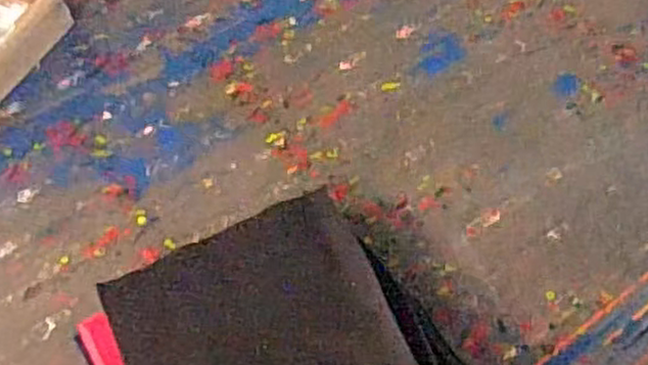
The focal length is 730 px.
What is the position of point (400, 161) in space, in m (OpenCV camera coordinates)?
(0.073, -0.020, 0.684)

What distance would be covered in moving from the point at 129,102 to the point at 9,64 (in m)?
0.142

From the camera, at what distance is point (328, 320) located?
54.7cm

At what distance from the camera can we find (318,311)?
0.552 meters

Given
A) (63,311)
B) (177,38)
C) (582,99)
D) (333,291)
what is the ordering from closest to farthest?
(333,291), (63,311), (582,99), (177,38)

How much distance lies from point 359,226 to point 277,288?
104 millimetres

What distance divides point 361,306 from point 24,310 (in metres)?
0.292

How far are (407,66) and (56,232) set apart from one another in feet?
1.238

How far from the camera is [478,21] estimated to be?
0.799m

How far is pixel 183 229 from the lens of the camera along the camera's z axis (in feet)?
2.203

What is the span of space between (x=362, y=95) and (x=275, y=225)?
0.207m

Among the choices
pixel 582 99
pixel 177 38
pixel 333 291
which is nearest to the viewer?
pixel 333 291

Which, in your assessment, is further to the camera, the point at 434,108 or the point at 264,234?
the point at 434,108

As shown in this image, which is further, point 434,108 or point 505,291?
point 434,108

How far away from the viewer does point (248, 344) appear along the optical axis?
0.548 meters

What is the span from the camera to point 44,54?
839 mm

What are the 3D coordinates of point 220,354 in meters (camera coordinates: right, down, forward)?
(-0.075, 0.125, 0.545)

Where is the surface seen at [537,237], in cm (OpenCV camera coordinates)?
(18.3, 4.7, 61.1)

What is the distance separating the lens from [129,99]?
2.578ft

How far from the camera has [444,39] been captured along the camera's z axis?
0.787 metres

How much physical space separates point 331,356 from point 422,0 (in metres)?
0.463

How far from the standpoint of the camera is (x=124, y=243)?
0.669 meters

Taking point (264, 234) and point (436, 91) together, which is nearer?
point (264, 234)
